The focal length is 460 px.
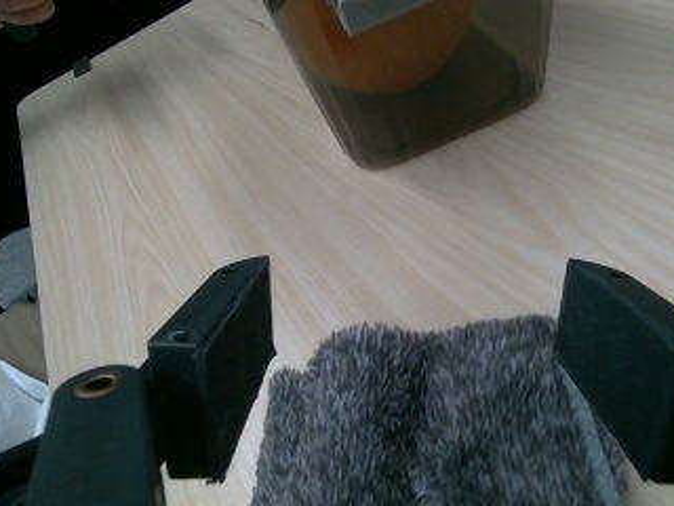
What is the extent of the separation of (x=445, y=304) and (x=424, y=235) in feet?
0.142

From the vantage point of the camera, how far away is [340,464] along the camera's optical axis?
144 millimetres

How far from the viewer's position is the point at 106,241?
1.056 ft

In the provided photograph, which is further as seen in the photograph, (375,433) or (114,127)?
(114,127)

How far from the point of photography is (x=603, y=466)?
127 millimetres

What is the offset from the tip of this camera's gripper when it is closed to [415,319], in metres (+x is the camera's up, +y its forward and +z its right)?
(-0.021, 0.089, 0.018)

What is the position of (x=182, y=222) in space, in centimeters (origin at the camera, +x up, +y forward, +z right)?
(2.0, 30.5, -10.0)

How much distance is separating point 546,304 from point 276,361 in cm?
12.1

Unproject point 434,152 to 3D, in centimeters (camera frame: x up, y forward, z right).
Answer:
(5.8, 26.4, 5.8)

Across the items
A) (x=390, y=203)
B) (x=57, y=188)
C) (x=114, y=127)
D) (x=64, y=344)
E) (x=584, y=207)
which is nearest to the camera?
(x=584, y=207)

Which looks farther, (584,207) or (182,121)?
(182,121)

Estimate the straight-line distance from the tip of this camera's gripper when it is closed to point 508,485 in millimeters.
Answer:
67

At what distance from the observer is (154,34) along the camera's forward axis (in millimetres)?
559

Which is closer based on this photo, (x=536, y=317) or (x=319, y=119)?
(x=536, y=317)

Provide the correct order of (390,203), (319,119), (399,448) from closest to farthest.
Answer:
(399,448)
(390,203)
(319,119)

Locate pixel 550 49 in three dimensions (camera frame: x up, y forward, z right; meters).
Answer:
(0.132, 0.286, 0.139)

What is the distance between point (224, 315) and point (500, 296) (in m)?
0.146

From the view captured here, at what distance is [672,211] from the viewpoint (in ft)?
0.615

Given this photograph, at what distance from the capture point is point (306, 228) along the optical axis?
26.1cm

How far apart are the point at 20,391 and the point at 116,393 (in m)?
0.330

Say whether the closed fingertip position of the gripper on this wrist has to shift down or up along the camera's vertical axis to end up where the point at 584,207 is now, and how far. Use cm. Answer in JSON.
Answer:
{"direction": "up", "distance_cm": 3.0}

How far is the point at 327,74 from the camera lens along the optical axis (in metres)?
0.217

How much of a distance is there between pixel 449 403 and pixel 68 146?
43.5 centimetres

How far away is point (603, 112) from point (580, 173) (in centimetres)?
4.8

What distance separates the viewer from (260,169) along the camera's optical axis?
31.2 centimetres

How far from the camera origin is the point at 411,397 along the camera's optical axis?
0.150m

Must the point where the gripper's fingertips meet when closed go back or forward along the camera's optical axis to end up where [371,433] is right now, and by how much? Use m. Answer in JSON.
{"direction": "forward", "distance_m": 0.034}
